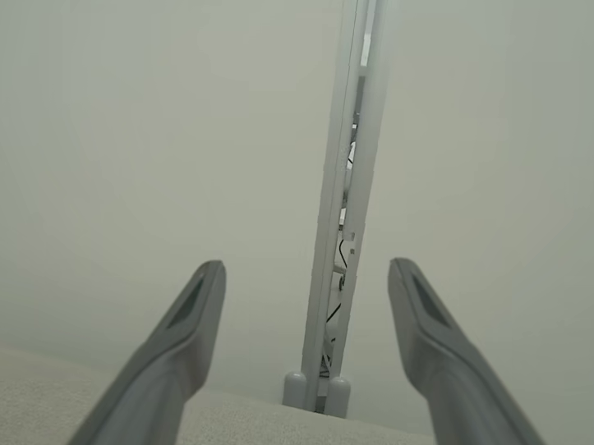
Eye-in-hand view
In this picture, how far from the camera is point (250, 278)? (Unit: mm) Answer: About 679mm.
From the camera, how far is point (328, 90)? (Unit: mm) Answer: About 603mm.
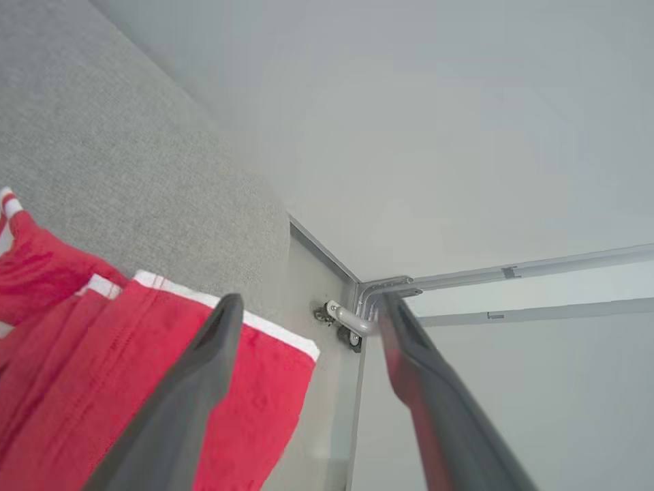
In this picture, how far from the camera is point (20, 83)? (Unit: mm) Answer: About 189mm.
From the camera, how far is point (210, 275)? (Unit: mm) Answer: About 284mm.
